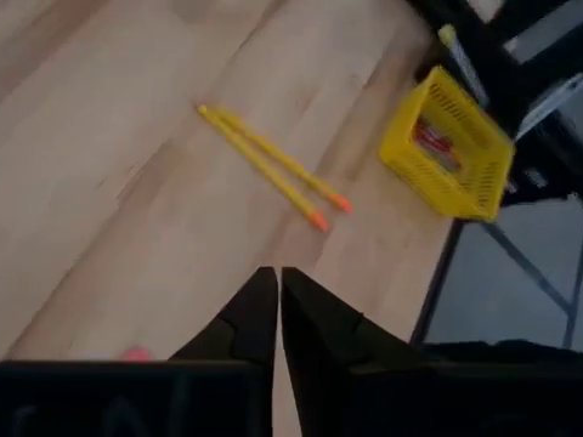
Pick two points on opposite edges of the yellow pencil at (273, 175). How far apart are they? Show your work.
Real size ≈ 17.4 cm
Opposite edges: (202, 106), (327, 228)
Size in the image = √((327 - 202)² + (228 - 106)²) = 175 px
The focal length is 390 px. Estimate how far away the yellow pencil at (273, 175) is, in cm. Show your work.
Depth = focal length × real size / size in the image = 390 × 17.4 / 175 = 38.8 cm
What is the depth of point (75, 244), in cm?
29.8
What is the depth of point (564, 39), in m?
0.498
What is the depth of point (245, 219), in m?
0.368
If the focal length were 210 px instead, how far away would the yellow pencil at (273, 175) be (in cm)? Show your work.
Depth = focal length × real size / size in the image = 210 × 17.4 / 175 = 20.9 cm
